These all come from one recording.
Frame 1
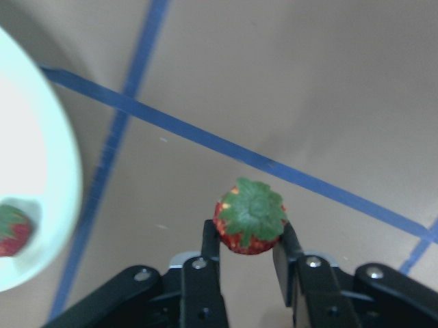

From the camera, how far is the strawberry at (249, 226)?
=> 5.1 inches
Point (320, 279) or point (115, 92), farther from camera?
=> point (115, 92)
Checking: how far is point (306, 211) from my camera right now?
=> 9.0 inches
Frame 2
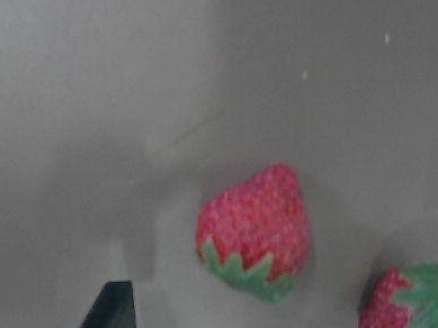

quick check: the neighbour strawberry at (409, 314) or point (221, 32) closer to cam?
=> point (221, 32)
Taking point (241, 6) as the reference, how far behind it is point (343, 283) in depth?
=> 1.8 inches
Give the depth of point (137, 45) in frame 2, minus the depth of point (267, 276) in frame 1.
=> -4.5 inches
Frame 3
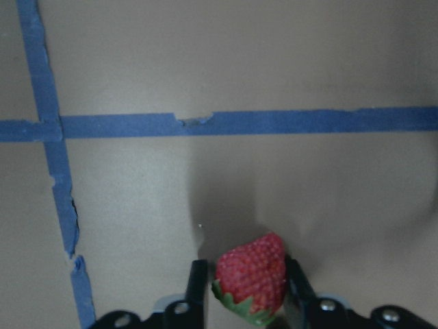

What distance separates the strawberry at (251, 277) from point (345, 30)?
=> 4.1 inches
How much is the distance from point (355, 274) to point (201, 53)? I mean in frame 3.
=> 4.8 inches
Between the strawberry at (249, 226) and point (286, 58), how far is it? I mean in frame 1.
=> 4.3 inches
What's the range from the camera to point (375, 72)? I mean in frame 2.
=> 5.8 inches
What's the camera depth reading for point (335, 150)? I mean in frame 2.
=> 6.2 inches
